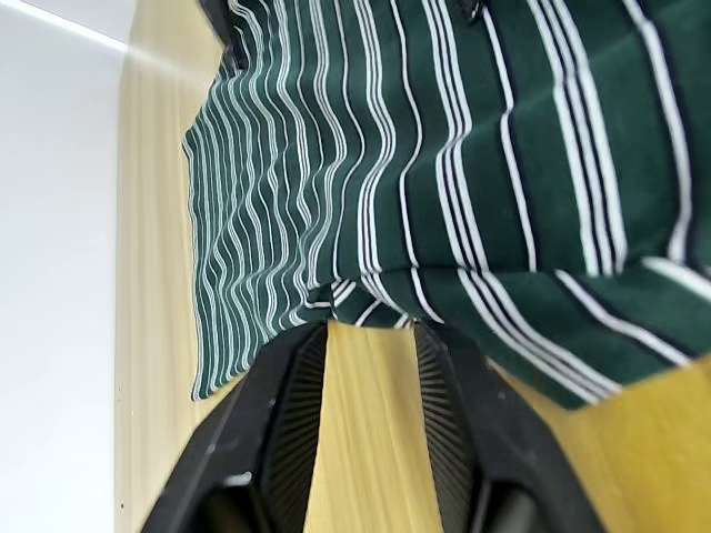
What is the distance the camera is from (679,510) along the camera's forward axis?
0.079 meters

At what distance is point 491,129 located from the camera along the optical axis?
106mm

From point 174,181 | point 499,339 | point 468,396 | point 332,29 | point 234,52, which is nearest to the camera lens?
point 468,396

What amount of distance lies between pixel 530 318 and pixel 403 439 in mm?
73

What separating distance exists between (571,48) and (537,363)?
0.091 metres

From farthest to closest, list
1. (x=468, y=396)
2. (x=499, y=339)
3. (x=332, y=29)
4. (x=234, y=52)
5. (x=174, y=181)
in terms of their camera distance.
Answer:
(x=174, y=181), (x=234, y=52), (x=332, y=29), (x=499, y=339), (x=468, y=396)

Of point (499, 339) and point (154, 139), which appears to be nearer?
point (499, 339)

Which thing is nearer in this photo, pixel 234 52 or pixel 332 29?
pixel 332 29

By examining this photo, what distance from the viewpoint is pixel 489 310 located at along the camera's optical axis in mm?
97

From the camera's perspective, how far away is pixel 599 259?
0.083m

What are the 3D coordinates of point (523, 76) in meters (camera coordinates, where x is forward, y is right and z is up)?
(0.105, 0.050, 0.066)

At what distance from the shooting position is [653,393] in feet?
0.250

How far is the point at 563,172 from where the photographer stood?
0.305ft

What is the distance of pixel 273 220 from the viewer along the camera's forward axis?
21.8cm

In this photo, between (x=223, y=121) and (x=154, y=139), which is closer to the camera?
(x=223, y=121)

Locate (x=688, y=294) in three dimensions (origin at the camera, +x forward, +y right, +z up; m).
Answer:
(0.072, 0.070, -0.001)

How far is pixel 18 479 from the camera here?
47.2cm

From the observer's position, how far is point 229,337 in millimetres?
252

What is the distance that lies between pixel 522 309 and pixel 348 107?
0.120 m

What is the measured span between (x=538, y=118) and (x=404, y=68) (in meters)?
0.059

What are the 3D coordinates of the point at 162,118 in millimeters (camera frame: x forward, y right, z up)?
(464, -274, 235)

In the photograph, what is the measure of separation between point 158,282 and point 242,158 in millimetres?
254

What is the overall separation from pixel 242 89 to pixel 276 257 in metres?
0.135
